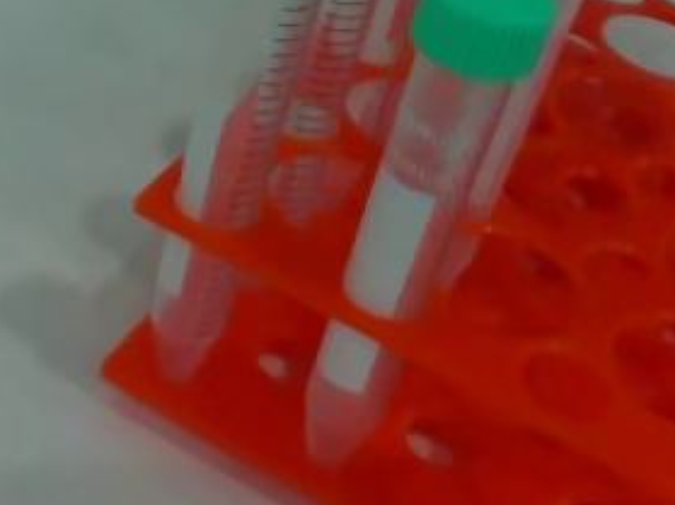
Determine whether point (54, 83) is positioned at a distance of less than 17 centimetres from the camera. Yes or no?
No.
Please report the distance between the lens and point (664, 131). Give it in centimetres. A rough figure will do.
About 36 centimetres.
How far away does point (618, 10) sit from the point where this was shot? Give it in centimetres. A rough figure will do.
About 37 centimetres.
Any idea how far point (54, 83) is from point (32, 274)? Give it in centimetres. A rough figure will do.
About 7 centimetres.
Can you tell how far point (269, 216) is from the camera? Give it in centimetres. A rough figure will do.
About 27 centimetres.
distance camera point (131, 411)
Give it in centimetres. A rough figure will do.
About 30 centimetres.
